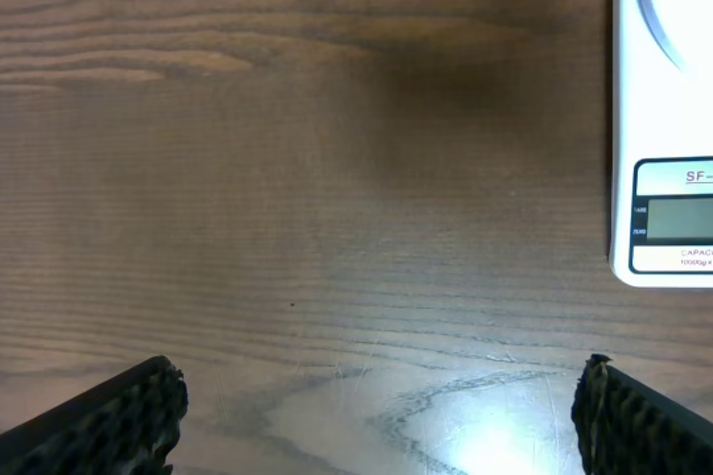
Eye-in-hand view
how far away is the scale located at <708, 54> from the camera in this shot
Report lengths in centimetres. Answer: About 18.4 cm.
Is the display located at <693, 218> within a radius of 40 cm around the gripper fingertips? Answer: Yes.
Do you need to move left to be aligned with the scale located at <708, 54>? Answer: No.
